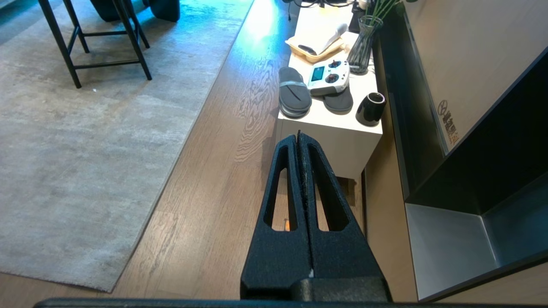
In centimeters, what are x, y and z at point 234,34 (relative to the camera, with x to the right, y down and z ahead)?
(-28.4, -91.7, 211.2)

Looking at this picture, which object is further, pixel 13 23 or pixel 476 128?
pixel 13 23

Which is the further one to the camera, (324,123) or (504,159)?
(324,123)

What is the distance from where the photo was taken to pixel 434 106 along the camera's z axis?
2.597ft

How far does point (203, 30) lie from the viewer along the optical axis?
2123 mm

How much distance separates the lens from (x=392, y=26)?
1.24 metres

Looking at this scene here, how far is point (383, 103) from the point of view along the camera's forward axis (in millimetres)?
959

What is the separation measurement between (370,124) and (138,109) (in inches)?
49.14

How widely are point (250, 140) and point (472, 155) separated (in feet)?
3.29

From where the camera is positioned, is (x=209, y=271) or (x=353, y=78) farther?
(x=353, y=78)

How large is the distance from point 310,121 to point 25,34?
2228mm

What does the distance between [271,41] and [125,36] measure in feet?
3.54

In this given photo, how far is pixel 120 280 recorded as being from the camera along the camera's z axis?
1.00 metres

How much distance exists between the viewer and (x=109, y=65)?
160.6cm

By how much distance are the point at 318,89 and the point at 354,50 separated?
291 millimetres

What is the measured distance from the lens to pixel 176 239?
1.11 meters

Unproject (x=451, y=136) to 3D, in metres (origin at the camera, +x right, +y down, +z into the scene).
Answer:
(0.469, -0.044, 0.699)

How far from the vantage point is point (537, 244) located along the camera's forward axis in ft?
2.30

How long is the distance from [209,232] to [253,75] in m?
1.09

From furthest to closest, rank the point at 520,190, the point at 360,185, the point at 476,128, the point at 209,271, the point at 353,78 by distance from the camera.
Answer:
the point at 360,185, the point at 353,78, the point at 209,271, the point at 520,190, the point at 476,128

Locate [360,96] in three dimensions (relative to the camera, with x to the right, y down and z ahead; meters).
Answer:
(0.360, -0.232, 1.103)

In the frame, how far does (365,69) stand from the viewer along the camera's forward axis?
1208mm

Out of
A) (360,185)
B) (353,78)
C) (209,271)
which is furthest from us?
(360,185)
